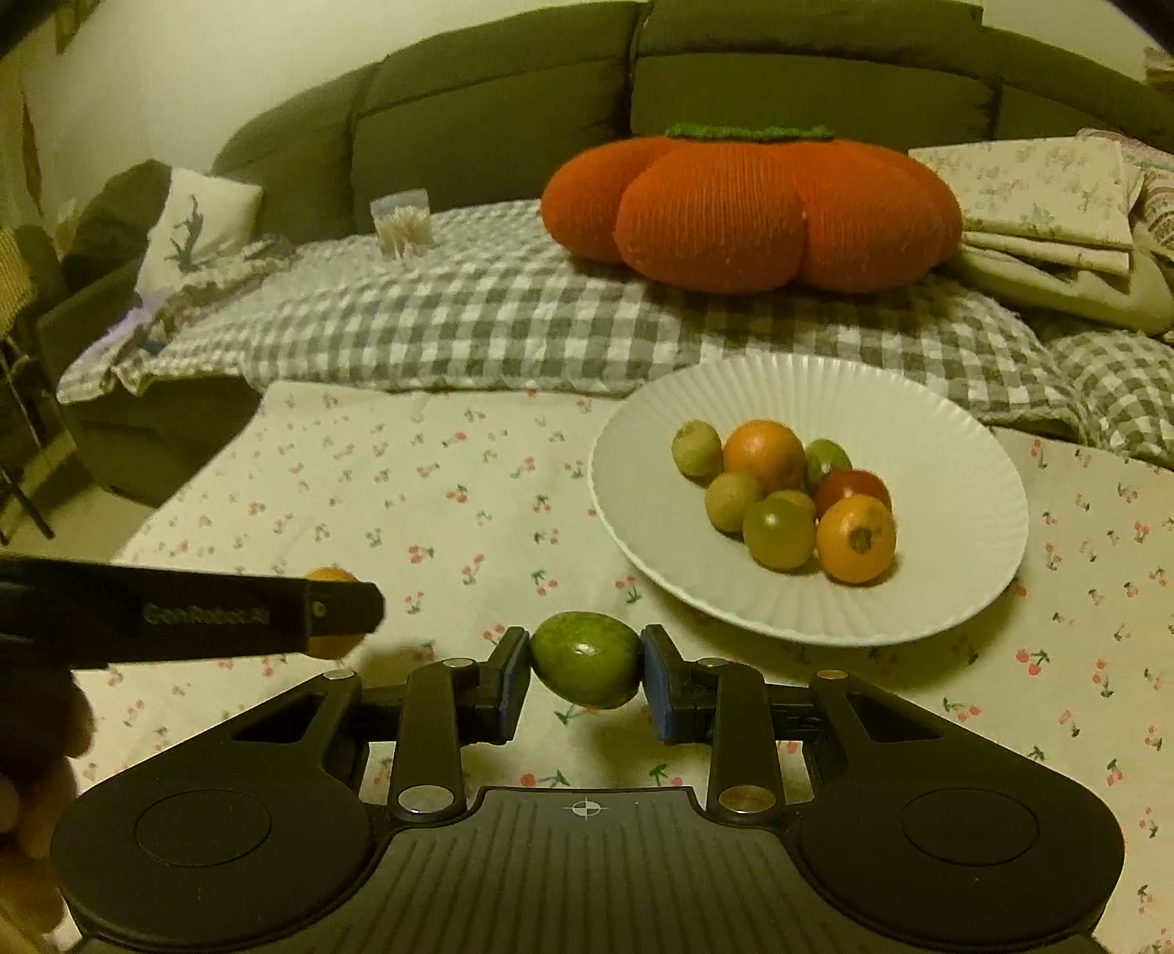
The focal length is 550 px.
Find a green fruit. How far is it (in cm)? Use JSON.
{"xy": [585, 659], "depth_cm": 12.3}
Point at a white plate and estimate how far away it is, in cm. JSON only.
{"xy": [954, 558], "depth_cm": 19.3}
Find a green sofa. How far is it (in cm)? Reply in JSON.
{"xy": [498, 103], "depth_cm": 74.0}
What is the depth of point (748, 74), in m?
0.607
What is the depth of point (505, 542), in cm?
26.8
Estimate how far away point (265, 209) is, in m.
0.908
